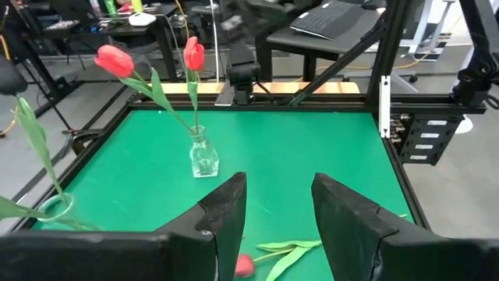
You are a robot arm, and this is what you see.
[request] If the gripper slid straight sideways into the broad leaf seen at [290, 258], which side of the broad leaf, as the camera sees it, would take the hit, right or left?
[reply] left
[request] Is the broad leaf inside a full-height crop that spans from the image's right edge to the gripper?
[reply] yes
